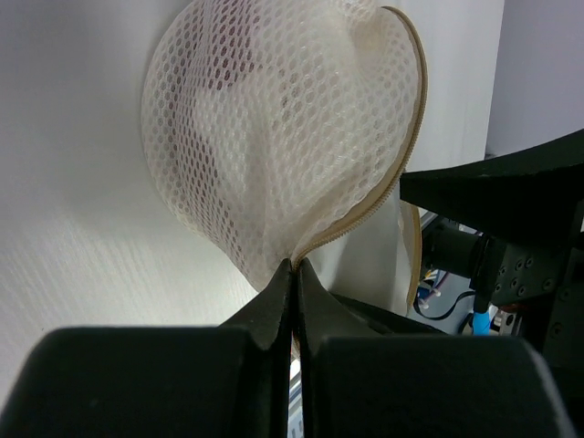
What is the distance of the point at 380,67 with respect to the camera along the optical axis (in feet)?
0.447

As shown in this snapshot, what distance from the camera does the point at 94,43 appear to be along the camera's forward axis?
0.520 ft

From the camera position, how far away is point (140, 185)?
0.622 ft

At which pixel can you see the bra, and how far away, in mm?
(229,73), 140 mm

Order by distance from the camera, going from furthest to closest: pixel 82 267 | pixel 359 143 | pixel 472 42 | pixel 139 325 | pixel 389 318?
1. pixel 472 42
2. pixel 139 325
3. pixel 82 267
4. pixel 389 318
5. pixel 359 143

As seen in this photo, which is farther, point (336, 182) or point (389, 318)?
point (389, 318)

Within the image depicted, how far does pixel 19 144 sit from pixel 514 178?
0.210 m

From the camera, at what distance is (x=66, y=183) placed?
0.537 feet

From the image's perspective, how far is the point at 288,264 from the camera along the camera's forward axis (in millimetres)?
136

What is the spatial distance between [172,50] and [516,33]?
0.651 m

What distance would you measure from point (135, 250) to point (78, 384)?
17.9 centimetres

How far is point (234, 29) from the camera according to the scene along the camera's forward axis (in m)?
0.140

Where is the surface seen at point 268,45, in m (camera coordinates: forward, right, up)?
(0.134, -0.011, 0.066)

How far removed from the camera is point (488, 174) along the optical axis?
0.161 m

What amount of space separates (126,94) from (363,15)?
117mm

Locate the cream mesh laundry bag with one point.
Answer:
(274, 136)

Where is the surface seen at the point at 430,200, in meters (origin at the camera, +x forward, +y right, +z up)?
(0.192, 0.072, 0.011)

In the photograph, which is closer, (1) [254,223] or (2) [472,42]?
(1) [254,223]

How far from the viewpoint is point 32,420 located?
0.098 feet
